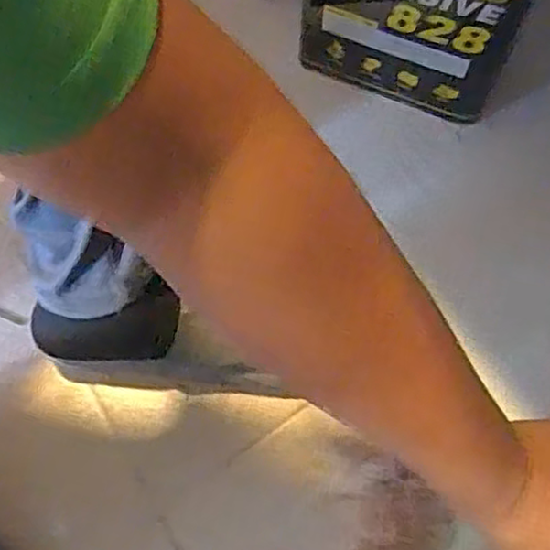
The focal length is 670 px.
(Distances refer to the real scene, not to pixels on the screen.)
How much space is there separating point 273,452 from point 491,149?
332 millimetres

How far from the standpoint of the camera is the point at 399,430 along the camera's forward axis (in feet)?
1.080

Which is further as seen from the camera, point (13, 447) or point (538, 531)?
point (13, 447)

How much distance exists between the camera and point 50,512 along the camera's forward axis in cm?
63.5

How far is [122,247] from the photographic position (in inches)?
20.77

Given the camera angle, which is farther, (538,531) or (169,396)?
(169,396)

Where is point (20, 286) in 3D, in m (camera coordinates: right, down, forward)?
(-0.259, 0.009, 0.688)

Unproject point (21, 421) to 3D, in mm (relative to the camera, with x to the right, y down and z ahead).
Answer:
(-237, 132, 655)

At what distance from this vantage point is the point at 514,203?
0.547 meters

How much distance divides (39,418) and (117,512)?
0.366ft

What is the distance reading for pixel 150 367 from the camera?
0.644 meters

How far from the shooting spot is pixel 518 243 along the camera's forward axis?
1.766 feet

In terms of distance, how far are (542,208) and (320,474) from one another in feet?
0.986

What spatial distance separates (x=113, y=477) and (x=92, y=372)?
3.71 inches

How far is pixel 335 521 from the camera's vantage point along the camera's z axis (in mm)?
620

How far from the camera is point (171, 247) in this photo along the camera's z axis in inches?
10.31

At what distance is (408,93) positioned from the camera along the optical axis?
1.795 ft

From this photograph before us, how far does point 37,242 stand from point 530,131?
41.6cm

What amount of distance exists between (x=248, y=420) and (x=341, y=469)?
94 mm

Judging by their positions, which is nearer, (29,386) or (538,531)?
(538,531)

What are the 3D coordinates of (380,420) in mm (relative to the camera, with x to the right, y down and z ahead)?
(48, 64, 325)
